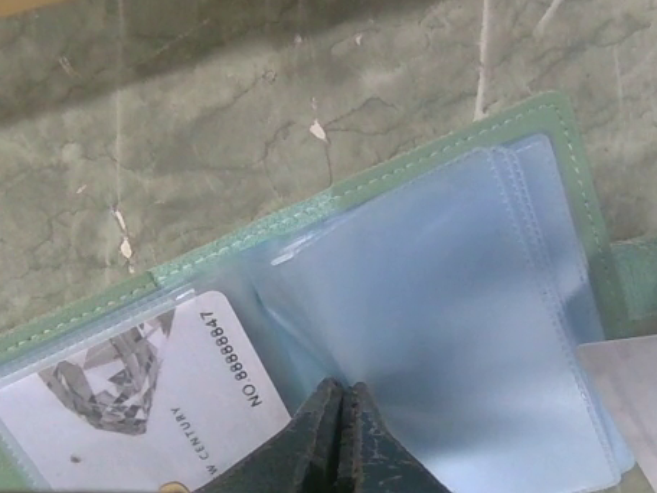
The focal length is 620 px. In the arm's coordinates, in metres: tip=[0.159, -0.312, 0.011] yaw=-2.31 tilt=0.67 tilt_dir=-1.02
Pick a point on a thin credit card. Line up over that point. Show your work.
Thin credit card: at (140, 410)
Where the gripper would land: (340, 385)
Offset right in the image ≈ -0.048 m
Offset up in the image ≈ -0.003 m
Image right, in the arm's axes = (cos(yaw), sin(yaw)) = (cos(-2.31), sin(-2.31)) = (-0.674, -0.739)
Image up, in the arm's axes = (-sin(yaw), cos(yaw)) = (0.739, -0.674)
Move = offset right × image right + offset up × image up = -0.048 × (-0.674, -0.739) + (-0.003) × (0.739, -0.674) = (0.030, 0.037) m
Goal = tip + move = (0.159, -0.312) + (0.030, 0.037) = (0.189, -0.275) m
Length of the move = √(0.030² + 0.037²) = 0.048 m
Already lined up (within 0.02 m)? 0.048 ≥ 0.02, so no
